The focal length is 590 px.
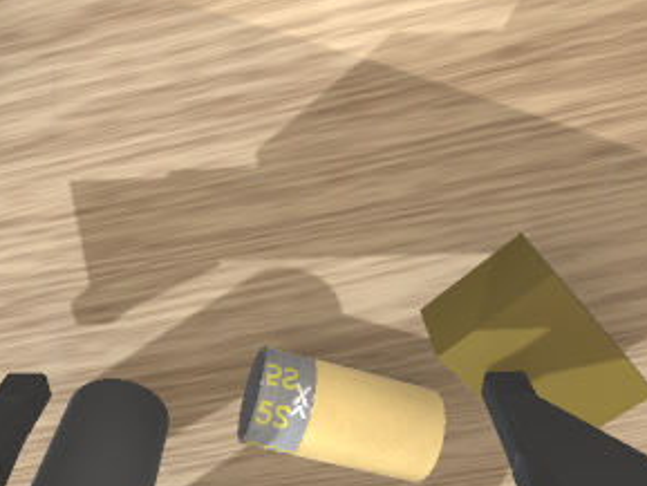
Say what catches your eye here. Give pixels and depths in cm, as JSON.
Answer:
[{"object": "block", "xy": [531, 337], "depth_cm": 13.8}, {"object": "battery", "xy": [341, 415], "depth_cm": 14.3}]

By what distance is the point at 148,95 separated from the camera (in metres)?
0.13

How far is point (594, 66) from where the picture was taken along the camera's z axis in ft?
0.44

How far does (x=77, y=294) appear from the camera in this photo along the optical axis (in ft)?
0.49

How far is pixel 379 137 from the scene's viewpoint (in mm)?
137

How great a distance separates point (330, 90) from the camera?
0.13 metres

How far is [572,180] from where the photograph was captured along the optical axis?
0.14 metres

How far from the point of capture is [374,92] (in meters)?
0.13
